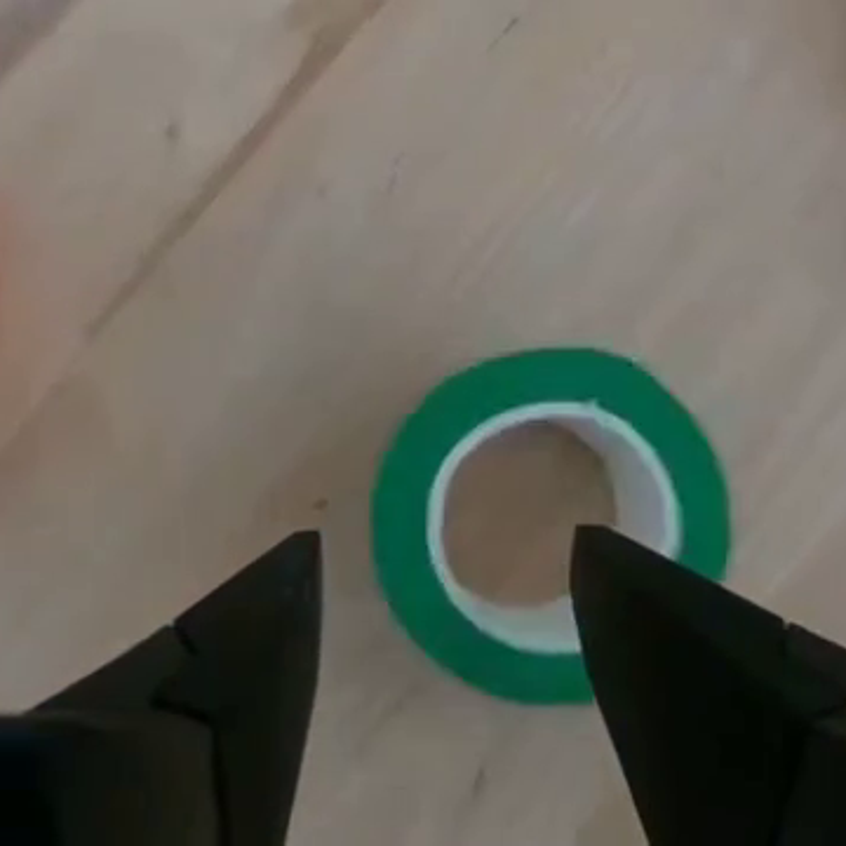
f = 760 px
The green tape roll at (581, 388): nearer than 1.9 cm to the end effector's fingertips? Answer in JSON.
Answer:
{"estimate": false}
